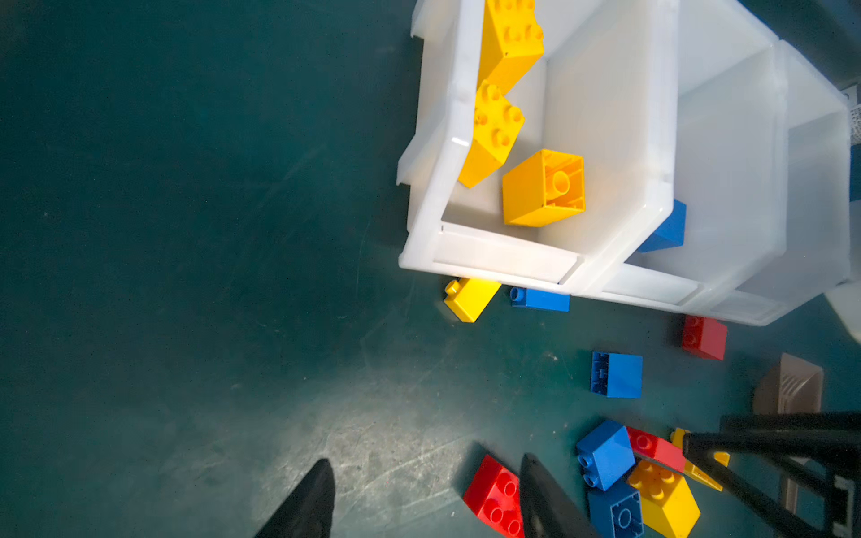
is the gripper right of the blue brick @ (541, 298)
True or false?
false

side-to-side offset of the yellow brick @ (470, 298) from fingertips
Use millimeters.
That's 29 mm to the right.

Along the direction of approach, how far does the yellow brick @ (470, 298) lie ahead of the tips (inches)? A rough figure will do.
4 in more.

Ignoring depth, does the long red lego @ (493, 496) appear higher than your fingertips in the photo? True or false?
False.

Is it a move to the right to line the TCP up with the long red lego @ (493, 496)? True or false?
true

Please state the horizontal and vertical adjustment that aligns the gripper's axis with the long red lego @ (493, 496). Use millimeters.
Go 43 mm to the right and 101 mm down.

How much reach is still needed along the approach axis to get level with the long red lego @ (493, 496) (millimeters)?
Still 50 mm.

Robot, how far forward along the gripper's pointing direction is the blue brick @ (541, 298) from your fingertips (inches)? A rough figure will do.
Something like 5 in.

